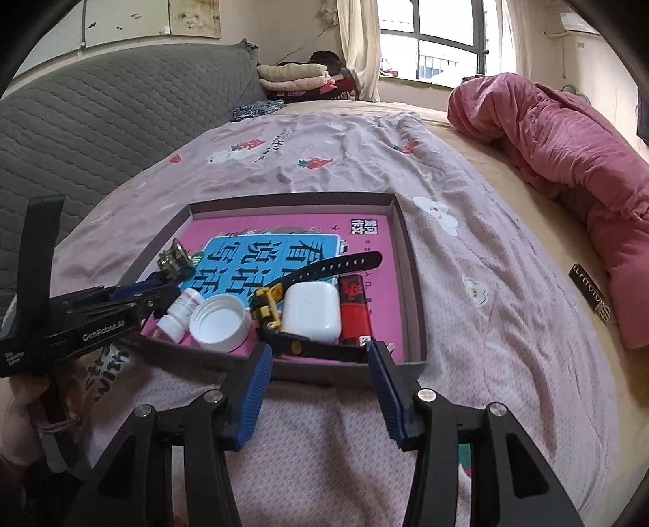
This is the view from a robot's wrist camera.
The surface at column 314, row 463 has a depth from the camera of 0.133 m.
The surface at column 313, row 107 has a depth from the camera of 1.167 m.
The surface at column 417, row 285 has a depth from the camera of 0.183 m.
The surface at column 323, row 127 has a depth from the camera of 0.638 m.
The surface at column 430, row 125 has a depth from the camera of 0.819 m.
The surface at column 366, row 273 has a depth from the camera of 0.236 m.
